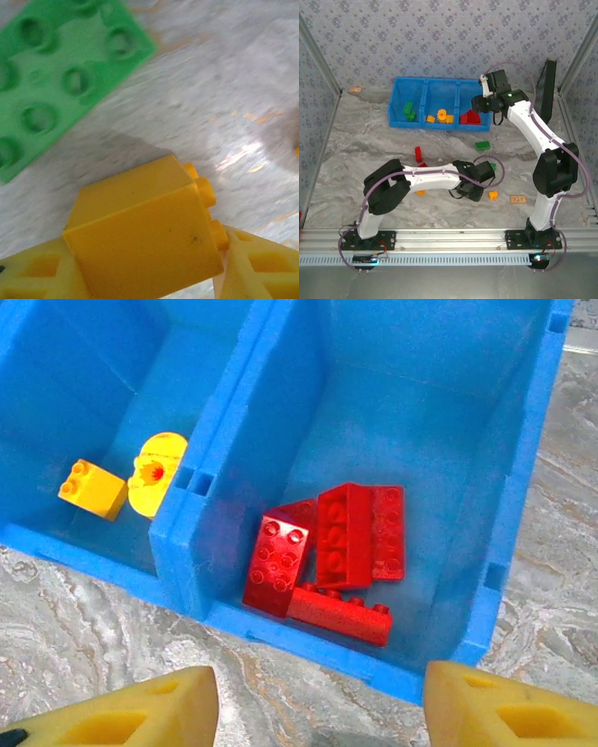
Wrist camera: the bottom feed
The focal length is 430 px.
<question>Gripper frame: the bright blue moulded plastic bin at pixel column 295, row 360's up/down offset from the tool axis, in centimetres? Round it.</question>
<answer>5 centimetres up.</answer>
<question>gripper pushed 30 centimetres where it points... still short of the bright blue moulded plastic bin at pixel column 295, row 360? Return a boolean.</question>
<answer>False</answer>
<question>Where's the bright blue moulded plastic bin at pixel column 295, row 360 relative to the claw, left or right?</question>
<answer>Left.</answer>
